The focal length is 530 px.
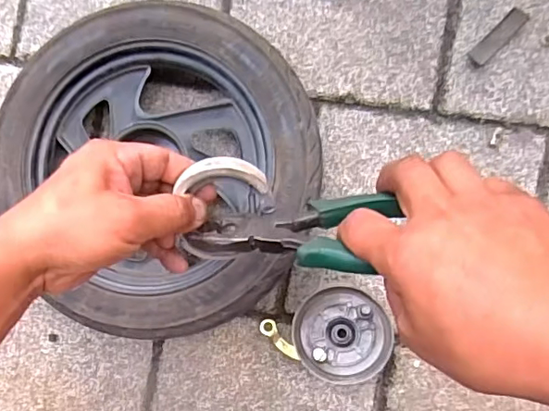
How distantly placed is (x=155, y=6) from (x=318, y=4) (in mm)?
188

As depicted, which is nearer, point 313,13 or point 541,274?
point 541,274

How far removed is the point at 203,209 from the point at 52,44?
0.303 meters

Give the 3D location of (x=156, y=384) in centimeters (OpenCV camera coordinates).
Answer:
(-13.4, 20.5, 57.8)

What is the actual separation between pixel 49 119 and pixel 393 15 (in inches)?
15.42

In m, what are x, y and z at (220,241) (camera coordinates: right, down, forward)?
(-0.038, 0.025, 0.363)

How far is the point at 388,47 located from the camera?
2.018 ft

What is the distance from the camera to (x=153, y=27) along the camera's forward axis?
54.5cm

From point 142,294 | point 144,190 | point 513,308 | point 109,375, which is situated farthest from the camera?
point 109,375

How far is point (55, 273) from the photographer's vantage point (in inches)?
12.67

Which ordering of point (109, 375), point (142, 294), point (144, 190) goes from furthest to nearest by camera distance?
1. point (109, 375)
2. point (142, 294)
3. point (144, 190)

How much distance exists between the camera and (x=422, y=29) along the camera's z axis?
61.5 cm

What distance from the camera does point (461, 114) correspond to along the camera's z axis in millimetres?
608

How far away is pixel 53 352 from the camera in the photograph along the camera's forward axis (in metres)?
0.579

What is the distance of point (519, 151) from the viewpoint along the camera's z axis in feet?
1.963

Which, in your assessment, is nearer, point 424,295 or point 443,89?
point 424,295

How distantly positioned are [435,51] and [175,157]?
0.363m

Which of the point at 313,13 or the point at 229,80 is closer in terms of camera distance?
the point at 229,80

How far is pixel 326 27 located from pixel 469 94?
172 millimetres

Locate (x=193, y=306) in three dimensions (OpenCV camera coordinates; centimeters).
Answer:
(-8.2, 10.1, 51.4)

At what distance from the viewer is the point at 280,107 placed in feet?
1.762

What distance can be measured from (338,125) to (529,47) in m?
0.210

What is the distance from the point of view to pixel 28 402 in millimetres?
571
